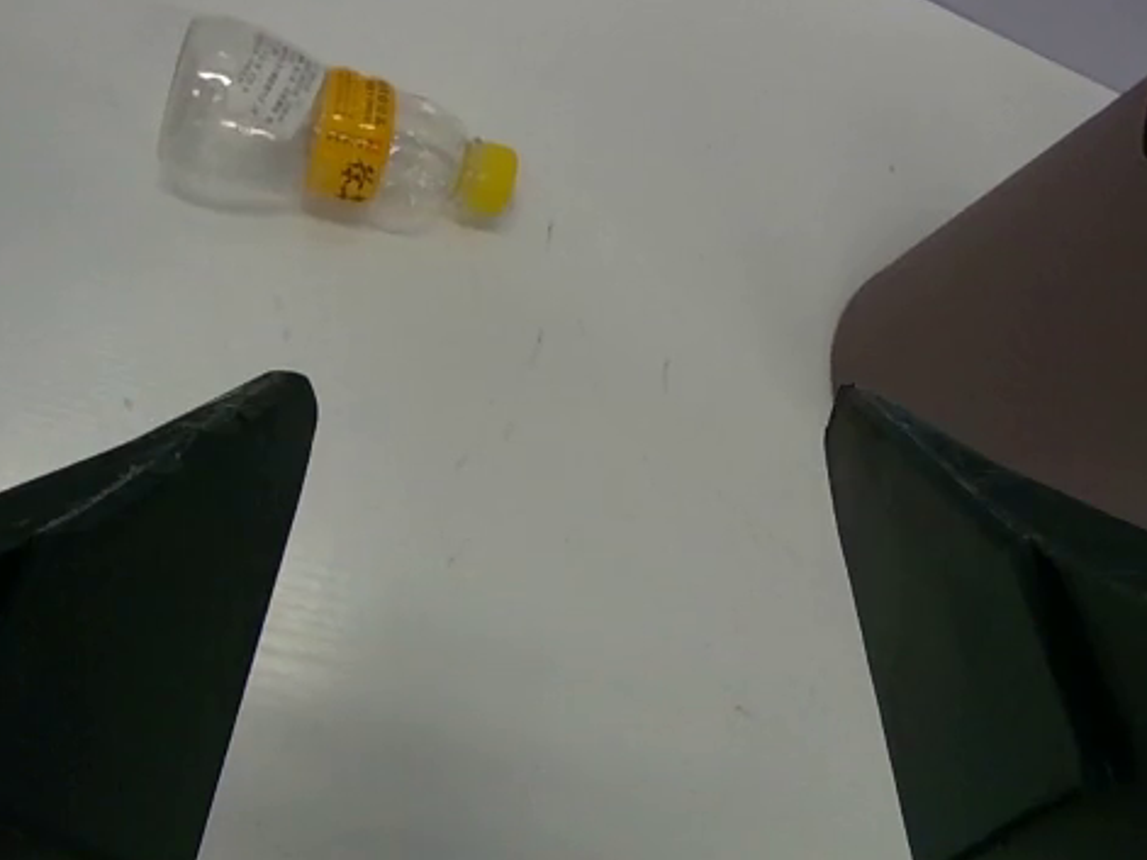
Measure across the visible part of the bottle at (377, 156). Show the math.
True span ≈ 14.2 cm
Opposite edges: (170, 97), (509, 194)
Span in pixels = √((509 − 170)² + (194 − 97)²) = 353 px
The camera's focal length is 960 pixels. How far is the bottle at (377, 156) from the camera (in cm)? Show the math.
Depth = focal length × true span / span in pixels = 960 × 14.2 / 353 = 38.6 cm
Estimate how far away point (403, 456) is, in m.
0.40
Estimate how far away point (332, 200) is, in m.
0.42
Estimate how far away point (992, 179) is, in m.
0.59
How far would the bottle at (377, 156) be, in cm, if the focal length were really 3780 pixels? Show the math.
Depth = focal length × true span / span in pixels = 3780 × 14.2 / 353 = 152.1 cm
